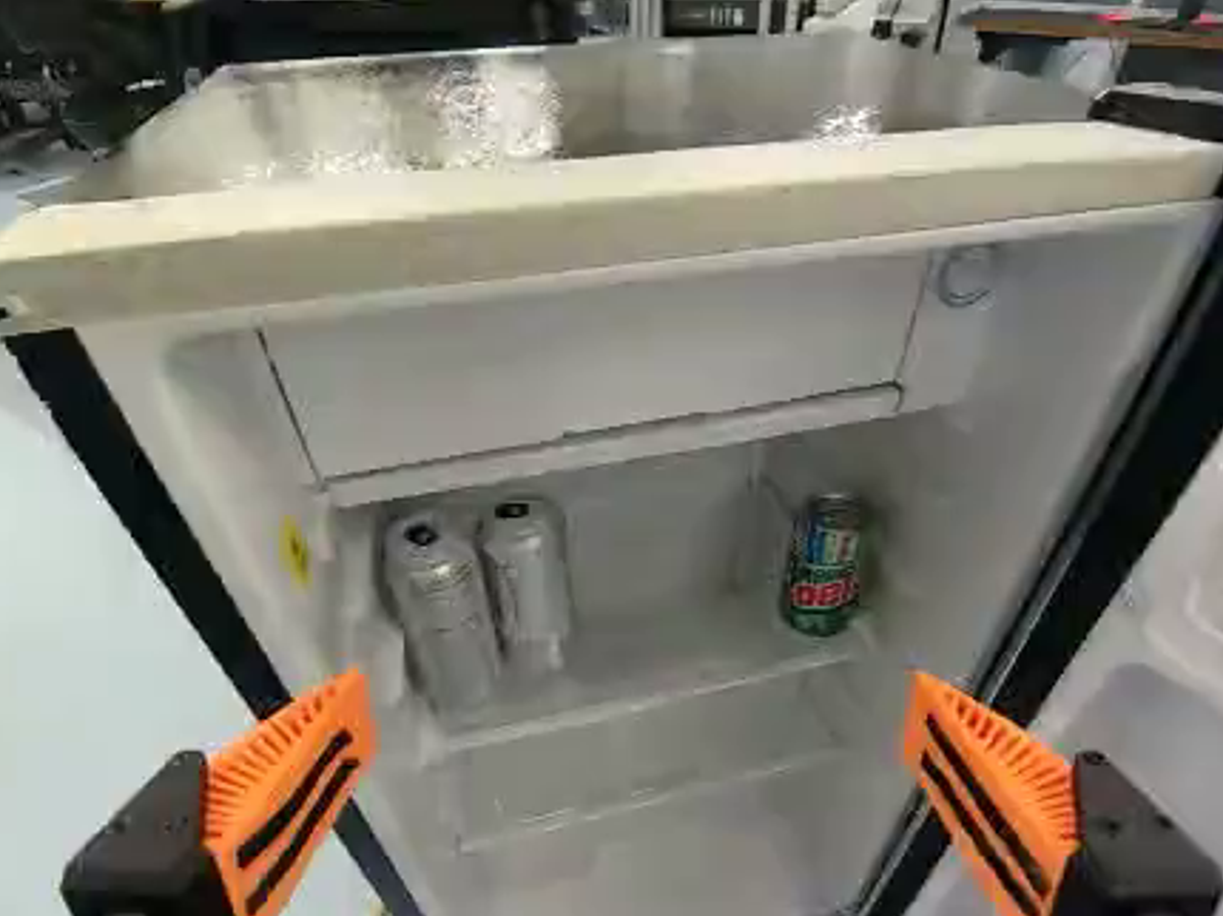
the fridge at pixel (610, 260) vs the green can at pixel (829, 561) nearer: the fridge
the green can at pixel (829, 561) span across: 0.061 m
